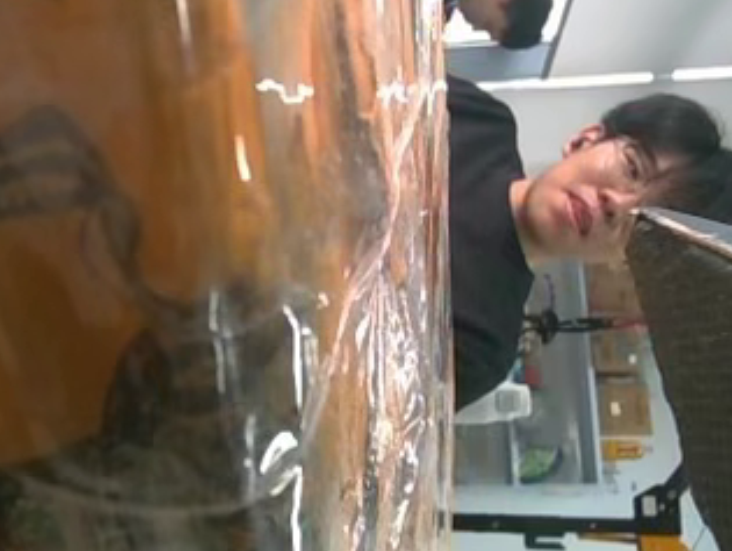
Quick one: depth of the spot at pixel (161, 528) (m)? 0.060 m
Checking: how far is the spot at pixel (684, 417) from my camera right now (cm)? 9.6 cm
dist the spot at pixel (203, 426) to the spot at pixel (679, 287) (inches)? 2.3 in
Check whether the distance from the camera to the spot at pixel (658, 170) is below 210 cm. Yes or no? yes
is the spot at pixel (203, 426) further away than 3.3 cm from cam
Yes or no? yes
